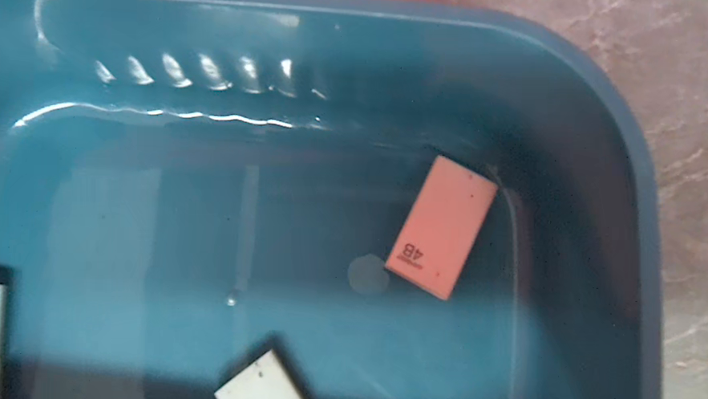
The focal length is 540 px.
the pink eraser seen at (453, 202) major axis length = 1.7 inches
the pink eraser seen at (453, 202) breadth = 1.0 inches
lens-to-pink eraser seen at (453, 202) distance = 7.8 inches
